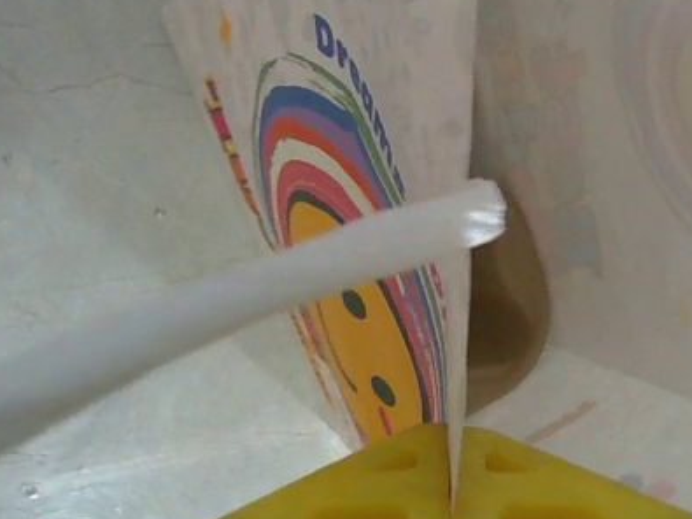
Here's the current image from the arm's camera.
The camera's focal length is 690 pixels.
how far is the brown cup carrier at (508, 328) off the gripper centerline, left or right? right: 2.8 cm
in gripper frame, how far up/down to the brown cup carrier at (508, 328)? down: 11.5 cm
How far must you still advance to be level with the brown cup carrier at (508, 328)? 18.8 cm
